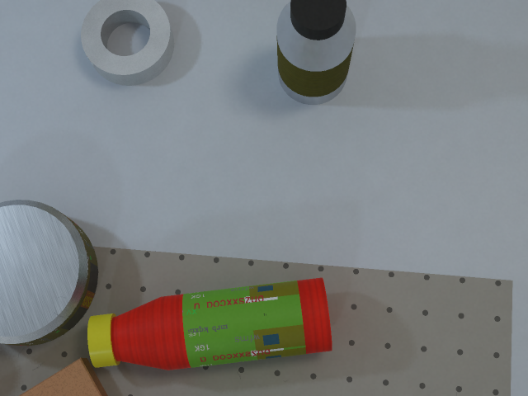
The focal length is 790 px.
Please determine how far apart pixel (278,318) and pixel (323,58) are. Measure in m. 0.15 metres
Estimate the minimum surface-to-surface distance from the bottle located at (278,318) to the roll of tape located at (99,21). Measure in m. 0.14 metres
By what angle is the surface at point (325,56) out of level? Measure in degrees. 63 degrees
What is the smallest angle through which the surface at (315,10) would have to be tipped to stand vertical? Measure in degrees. 90 degrees
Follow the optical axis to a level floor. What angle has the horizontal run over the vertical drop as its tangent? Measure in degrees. 13 degrees
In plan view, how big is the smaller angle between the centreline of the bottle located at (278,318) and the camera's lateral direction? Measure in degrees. 7 degrees
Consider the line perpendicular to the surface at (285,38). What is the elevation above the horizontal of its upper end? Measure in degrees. 27 degrees
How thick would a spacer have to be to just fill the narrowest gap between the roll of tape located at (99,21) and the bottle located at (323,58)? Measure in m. 0.07 metres
